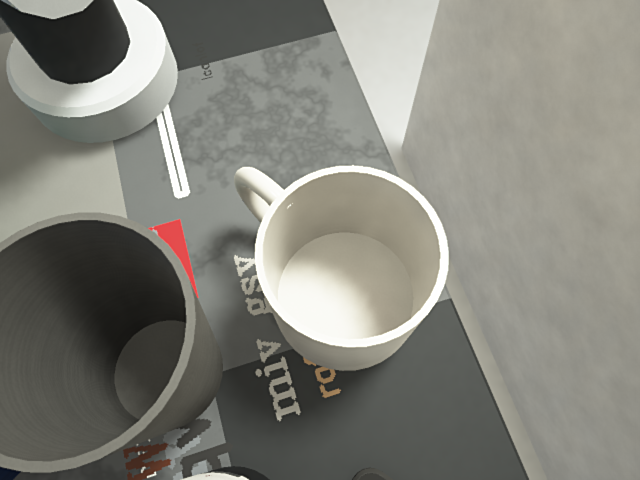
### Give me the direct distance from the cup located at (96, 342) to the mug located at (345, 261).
0.135 meters

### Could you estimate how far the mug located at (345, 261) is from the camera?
0.281 meters

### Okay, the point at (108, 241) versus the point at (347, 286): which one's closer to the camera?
the point at (108, 241)

